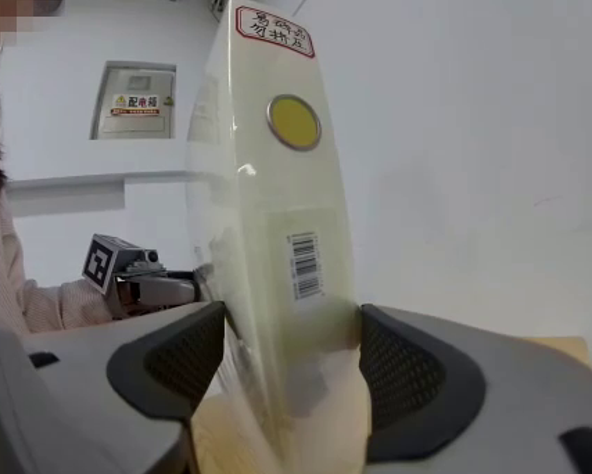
1. So is the white barcode label located at (304, 265) further from the camera than 20 cm, would you say?
[1] Yes
[2] No
[2]
2. How far do you reckon the white barcode label located at (304, 265) is from pixel (133, 83)?
[1] 99.6 cm
[2] 201.3 cm
[3] 286.0 cm
[4] 141.6 cm
[4]
3. Between pixel (107, 92) and the round yellow sticker located at (296, 122), which is nearer the lens?
[1] the round yellow sticker located at (296, 122)
[2] pixel (107, 92)
[1]
4. What's the camera's distance to pixel (131, 72)?
[1] 54.2 cm
[2] 38.5 cm
[3] 27.3 cm
[4] 76.3 cm
[4]
5. In terms of distance from the camera, by what margin does pixel (111, 164) exceed pixel (355, 157)?
[1] 11.7 cm
[2] 6.3 cm
[1]
6. Give me the depth of pixel (133, 83).
[1] 43.5 cm
[2] 78.3 cm
[3] 24.1 cm
[2]
7. So which is further, pixel (149, 214) or pixel (384, 173)?
[1] pixel (149, 214)
[2] pixel (384, 173)
[1]
